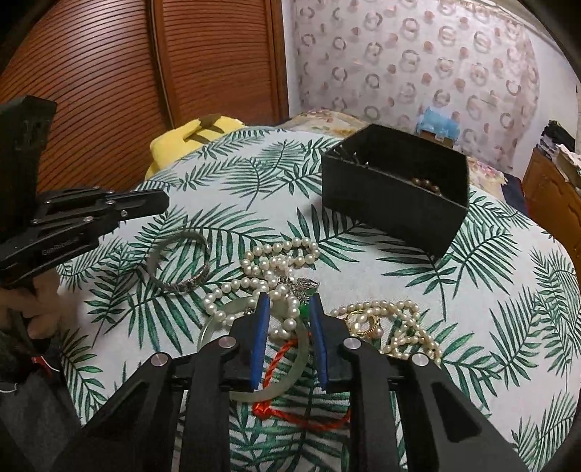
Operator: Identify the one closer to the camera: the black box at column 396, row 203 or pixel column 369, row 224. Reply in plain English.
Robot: The black box at column 396, row 203 is in front.
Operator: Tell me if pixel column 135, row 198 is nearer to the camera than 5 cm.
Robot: no
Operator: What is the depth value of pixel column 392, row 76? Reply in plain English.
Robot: Pixel column 392, row 76 sits about 136.0 cm away.
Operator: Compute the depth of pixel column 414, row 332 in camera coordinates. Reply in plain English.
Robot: 12.5 cm, roughly.
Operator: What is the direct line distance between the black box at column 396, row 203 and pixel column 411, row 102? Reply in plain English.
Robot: About 200.3 cm, straight-line.
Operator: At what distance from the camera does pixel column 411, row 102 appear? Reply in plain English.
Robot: Pixel column 411, row 102 sits about 143.3 cm away.
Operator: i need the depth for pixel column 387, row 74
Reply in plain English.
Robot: 137.1 cm, roughly.
